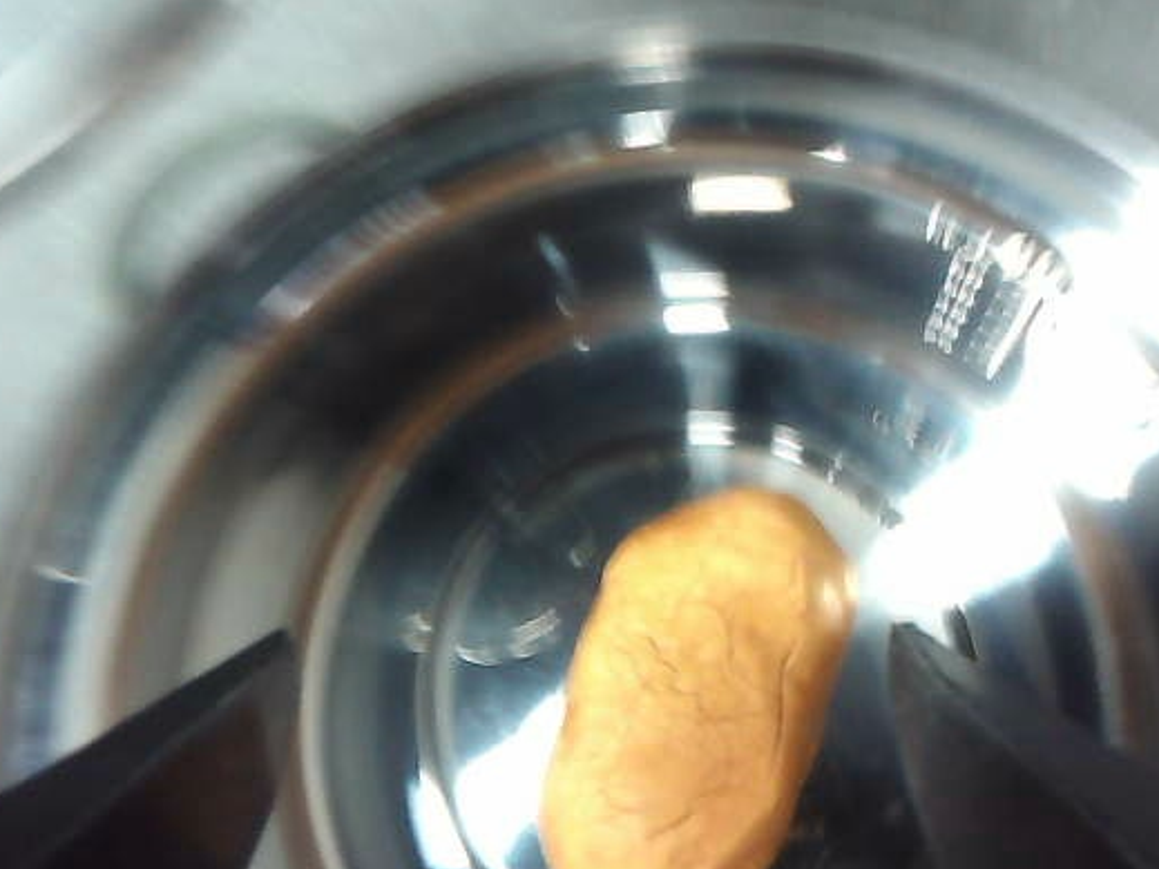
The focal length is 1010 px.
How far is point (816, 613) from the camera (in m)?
0.197
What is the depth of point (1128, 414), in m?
0.182
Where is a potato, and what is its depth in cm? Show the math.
Position in the image: (695, 702)
Edges: (567, 672), (819, 742)
Size in the image = sqrt((819 - 567)^2 + (742 - 672)^2) = 262 px
Actual size ≈ 5.0 cm
Depth = focal length * actual size / size in the image = 1010 * 5.0 / 262 = 19.3 cm
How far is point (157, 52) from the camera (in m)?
0.393
